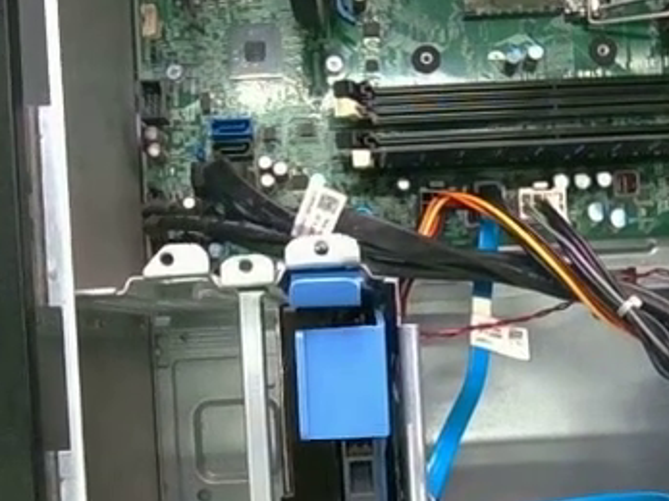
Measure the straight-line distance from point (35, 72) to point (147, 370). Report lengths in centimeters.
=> In the real scene, point (35, 72) and point (147, 370) are separated by 16.9 centimeters, point to point.
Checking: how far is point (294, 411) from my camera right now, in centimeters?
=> Point (294, 411) lies at roughly 18.0 centimeters from the camera.
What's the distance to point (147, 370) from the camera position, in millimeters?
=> Along the camera's viewing axis, point (147, 370) is 319 millimeters out.
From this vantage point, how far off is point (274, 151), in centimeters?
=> Seen from the camera, point (274, 151) lies at a depth of 32.7 centimeters.
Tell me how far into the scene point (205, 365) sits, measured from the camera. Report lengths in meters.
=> The range from the camera to point (205, 365) is 0.332 meters.
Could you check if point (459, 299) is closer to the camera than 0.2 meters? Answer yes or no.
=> No
